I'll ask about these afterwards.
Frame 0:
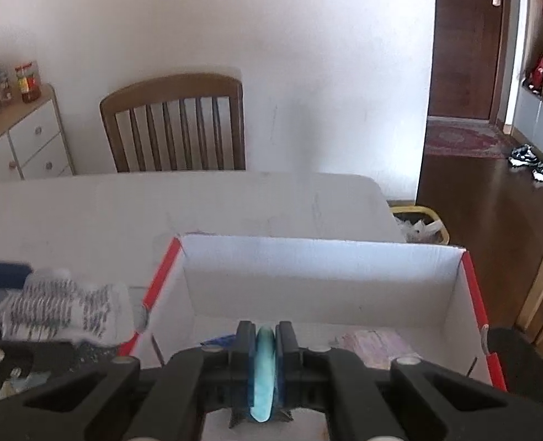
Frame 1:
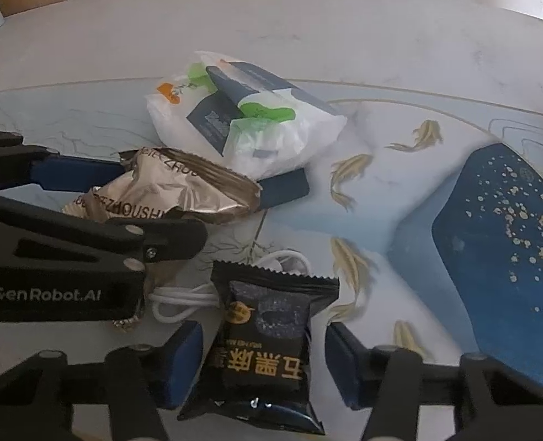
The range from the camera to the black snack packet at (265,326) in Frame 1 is 15.0 cm.
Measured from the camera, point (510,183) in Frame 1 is 23.5 cm away.
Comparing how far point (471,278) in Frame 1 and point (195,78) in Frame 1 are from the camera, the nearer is point (471,278) in Frame 1.
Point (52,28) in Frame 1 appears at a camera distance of 50.3 cm.
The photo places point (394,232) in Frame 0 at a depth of 55.2 cm.
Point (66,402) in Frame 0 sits 7.1 cm from the camera.
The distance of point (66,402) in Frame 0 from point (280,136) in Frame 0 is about 131.9 cm.
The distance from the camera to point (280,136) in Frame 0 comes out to 134.9 cm.
